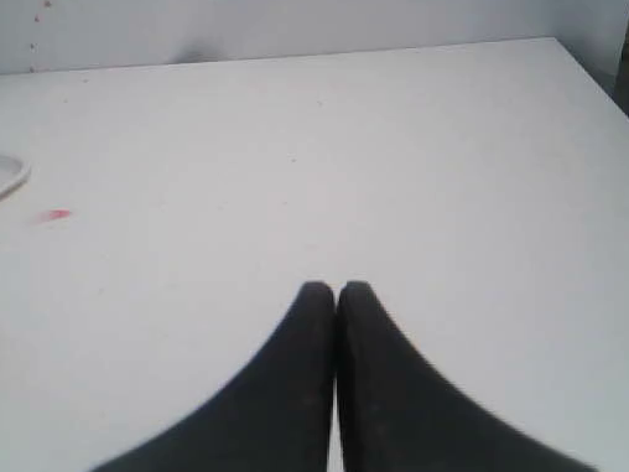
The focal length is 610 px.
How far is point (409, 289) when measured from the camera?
1.270 feet

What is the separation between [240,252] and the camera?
42.8cm

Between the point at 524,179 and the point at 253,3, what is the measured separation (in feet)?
1.279

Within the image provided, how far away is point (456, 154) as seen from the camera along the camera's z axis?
0.514 m

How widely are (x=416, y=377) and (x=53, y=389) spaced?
312 mm

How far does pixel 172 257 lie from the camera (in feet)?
1.411

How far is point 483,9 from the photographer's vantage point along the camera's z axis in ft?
2.252

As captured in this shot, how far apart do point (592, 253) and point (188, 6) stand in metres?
0.521

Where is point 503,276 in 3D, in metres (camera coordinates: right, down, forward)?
(0.120, 0.026, 0.390)

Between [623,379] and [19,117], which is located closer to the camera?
[623,379]

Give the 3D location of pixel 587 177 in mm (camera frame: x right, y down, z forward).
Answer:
(213, -45, 473)

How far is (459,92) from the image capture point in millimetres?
612

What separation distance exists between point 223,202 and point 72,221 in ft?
0.377

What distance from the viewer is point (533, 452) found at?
62 millimetres

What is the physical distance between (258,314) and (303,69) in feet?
1.284

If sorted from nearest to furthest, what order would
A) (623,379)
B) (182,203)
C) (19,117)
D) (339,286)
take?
(623,379), (339,286), (182,203), (19,117)

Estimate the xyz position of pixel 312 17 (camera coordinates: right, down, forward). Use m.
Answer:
(-0.002, -0.255, 0.698)

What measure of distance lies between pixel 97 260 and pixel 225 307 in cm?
11.1

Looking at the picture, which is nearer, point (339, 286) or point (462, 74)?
point (339, 286)

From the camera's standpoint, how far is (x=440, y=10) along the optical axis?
2.256 feet

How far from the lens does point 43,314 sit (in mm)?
394

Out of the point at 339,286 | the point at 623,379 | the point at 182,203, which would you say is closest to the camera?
the point at 623,379
